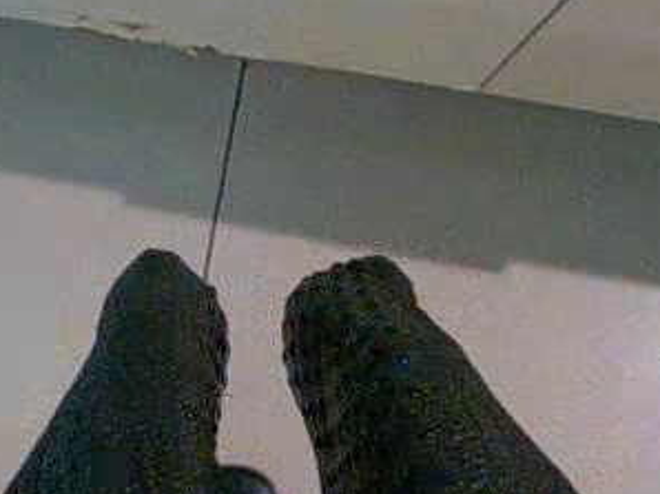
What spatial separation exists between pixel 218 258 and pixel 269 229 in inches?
1.69

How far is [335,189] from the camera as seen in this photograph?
662 millimetres

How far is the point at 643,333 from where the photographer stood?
68.3 centimetres

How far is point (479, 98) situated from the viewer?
0.679 meters

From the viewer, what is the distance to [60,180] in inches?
25.29

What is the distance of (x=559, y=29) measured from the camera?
0.495 m

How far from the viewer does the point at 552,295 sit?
2.221 ft

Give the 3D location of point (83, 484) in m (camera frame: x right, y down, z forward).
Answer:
(-0.018, 0.017, 0.062)

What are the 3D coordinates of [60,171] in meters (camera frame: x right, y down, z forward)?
(-0.201, -0.057, 0.643)

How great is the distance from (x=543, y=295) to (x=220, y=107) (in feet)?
0.898

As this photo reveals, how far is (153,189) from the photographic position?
648mm

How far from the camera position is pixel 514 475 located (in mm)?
69

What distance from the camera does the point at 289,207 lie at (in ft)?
2.155

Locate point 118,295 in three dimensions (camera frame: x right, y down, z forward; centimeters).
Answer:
(-2.2, 0.5, 9.1)

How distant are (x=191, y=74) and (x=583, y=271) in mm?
322
